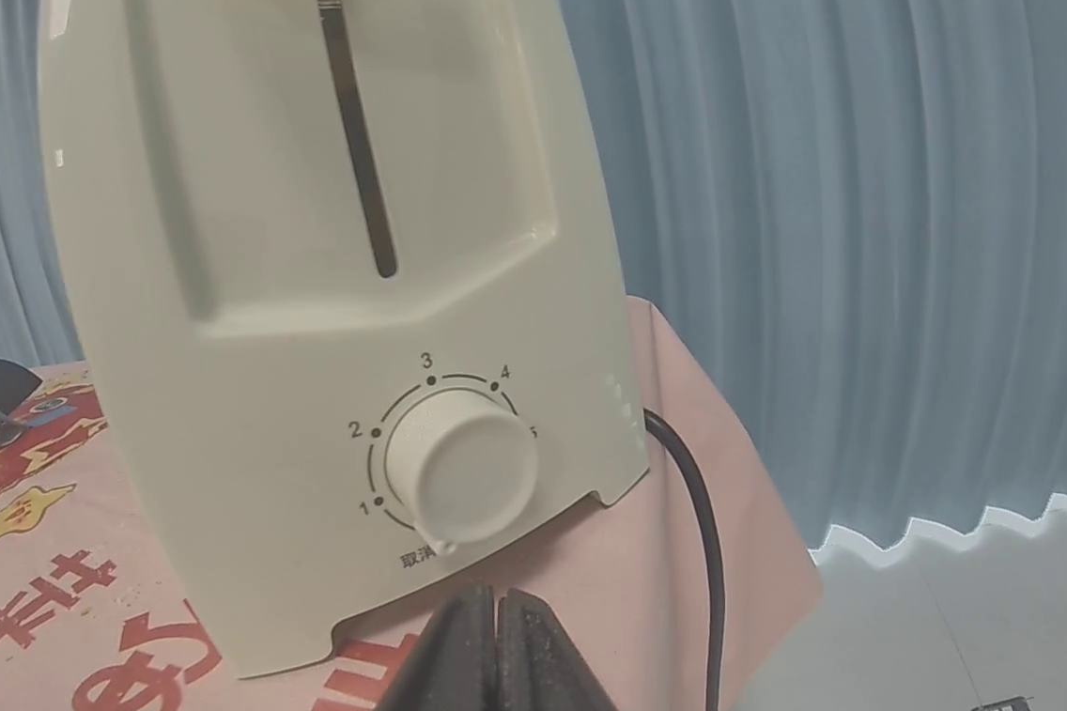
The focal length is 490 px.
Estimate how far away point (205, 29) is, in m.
0.070
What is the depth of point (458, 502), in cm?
9.3
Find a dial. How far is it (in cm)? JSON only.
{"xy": [459, 464], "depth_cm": 9.1}
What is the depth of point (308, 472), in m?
0.088
